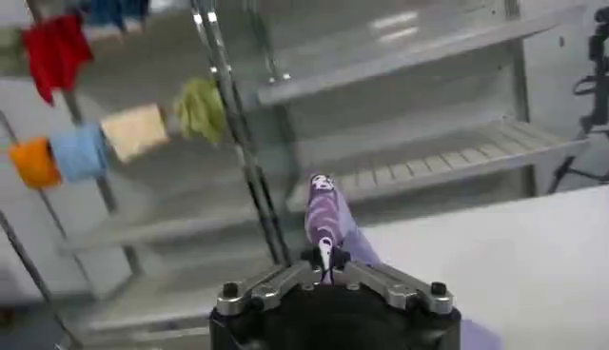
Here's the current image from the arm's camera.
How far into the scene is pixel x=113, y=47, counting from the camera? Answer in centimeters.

Roughly 114cm.

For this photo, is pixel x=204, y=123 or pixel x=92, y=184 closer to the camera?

It looks like pixel x=204, y=123 is nearer.

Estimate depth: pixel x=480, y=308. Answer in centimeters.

Approximately 39cm.

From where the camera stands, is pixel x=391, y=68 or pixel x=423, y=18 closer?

Pixel x=391, y=68 sits closer.

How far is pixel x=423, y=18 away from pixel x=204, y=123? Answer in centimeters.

It's about 90cm.

